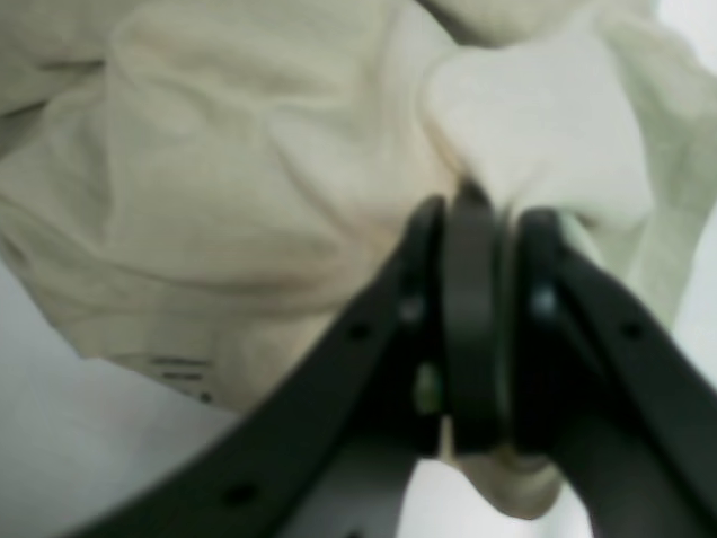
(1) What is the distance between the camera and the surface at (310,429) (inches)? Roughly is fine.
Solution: The camera is 3 inches from the surface at (310,429).
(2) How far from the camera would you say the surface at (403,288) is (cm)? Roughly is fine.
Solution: The camera is 9 centimetres from the surface at (403,288).
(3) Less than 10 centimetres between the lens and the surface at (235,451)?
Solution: Yes.
